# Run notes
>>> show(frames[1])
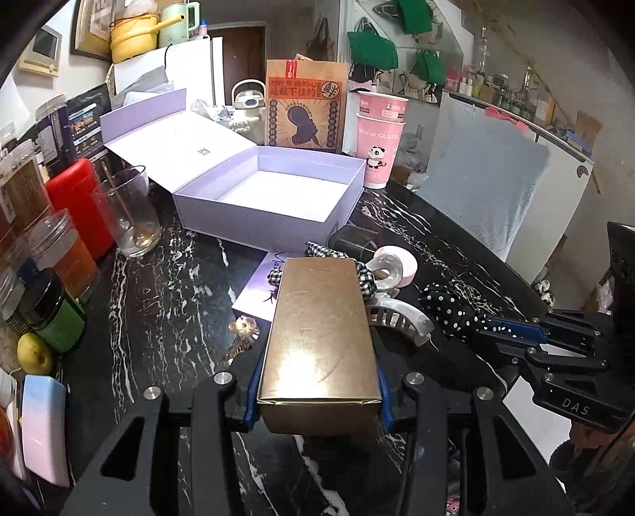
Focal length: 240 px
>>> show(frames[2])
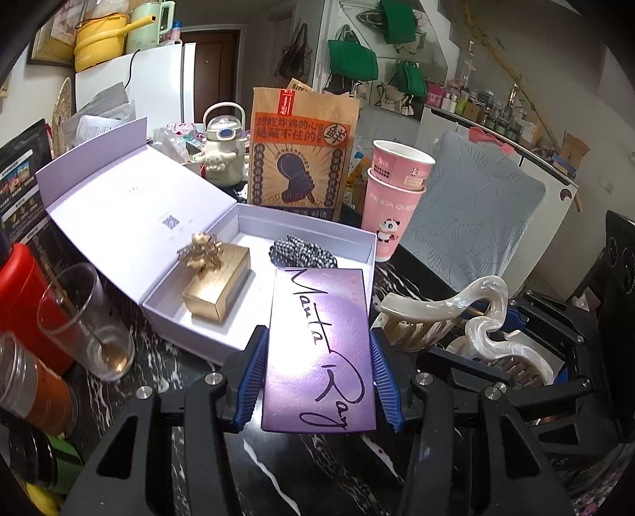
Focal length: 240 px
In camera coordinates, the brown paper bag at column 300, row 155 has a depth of 0.327 metres.
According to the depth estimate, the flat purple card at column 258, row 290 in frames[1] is 0.227 metres from the camera.
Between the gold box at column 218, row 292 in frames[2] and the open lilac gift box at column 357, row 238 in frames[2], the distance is 0.205 metres.
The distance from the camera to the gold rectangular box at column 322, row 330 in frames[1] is 0.102 metres.
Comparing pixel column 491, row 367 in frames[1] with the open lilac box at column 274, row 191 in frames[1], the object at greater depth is the open lilac box at column 274, row 191 in frames[1].
